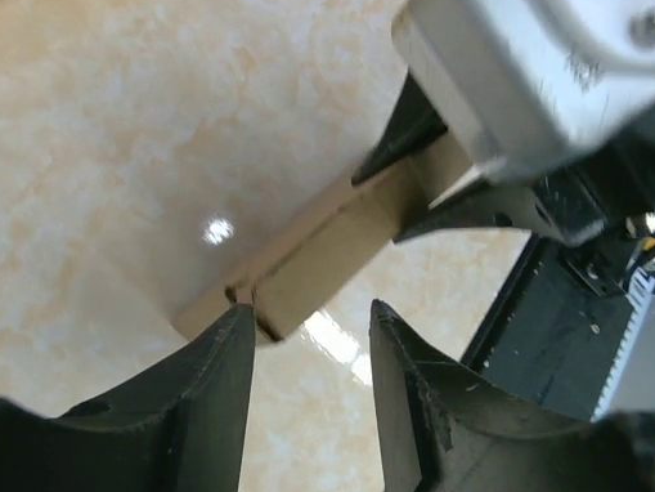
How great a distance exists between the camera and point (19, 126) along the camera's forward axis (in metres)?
0.292

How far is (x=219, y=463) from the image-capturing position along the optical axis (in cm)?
9.2

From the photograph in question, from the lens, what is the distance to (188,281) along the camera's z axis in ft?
1.042

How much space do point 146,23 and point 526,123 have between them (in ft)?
1.082

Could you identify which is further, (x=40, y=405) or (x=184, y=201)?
(x=184, y=201)

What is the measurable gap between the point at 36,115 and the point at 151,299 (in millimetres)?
132

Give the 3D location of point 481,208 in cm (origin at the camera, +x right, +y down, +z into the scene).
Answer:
(5.7, -1.4, 18.7)

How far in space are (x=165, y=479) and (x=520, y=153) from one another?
3.01 inches

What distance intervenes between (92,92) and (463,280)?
308 mm

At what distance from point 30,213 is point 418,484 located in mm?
286

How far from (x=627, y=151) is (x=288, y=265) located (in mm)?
120

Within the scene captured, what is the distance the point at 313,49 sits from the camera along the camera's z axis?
398mm

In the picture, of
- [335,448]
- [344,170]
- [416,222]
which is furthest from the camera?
[344,170]

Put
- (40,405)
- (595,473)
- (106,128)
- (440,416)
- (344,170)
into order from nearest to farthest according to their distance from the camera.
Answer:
(595,473)
(440,416)
(40,405)
(106,128)
(344,170)

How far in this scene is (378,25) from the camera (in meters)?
0.434

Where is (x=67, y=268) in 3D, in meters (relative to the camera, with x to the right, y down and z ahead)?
(-0.153, 0.013, 0.288)

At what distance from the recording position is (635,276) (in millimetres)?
507

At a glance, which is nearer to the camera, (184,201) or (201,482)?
(201,482)

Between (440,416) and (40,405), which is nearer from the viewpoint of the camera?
(440,416)

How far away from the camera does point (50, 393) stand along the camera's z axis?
27.1 cm

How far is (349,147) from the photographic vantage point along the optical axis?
393 mm

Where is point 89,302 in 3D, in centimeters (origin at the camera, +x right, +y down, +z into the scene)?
(-14.0, 3.3, 29.0)

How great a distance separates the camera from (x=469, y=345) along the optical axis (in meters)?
0.405
